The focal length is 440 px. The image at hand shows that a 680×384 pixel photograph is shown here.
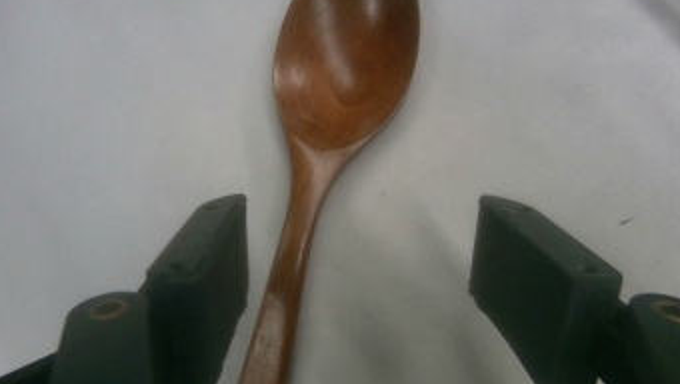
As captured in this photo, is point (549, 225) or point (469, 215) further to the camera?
point (469, 215)

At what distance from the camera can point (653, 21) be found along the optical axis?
137 mm

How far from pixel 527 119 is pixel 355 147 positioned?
0.054 meters

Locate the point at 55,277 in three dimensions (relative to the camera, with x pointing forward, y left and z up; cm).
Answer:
(12.9, 8.8, -2.6)

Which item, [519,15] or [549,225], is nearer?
[549,225]

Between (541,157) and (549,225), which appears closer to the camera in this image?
(549,225)

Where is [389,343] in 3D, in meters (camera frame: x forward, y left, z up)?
(0.120, -0.013, -0.042)

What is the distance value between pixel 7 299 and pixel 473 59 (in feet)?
0.532

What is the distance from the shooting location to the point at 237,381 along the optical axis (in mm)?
120

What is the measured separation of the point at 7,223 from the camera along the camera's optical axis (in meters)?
0.134

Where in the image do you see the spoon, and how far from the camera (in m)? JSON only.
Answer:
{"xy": [345, 67], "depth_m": 0.120}

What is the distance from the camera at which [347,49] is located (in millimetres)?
120

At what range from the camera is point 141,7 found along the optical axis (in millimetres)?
148

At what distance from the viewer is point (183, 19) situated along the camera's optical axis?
14.6 centimetres

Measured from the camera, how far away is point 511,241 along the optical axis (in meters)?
0.083

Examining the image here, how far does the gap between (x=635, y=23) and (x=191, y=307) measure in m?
0.151

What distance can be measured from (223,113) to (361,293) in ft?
0.232

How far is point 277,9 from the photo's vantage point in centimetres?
14.5
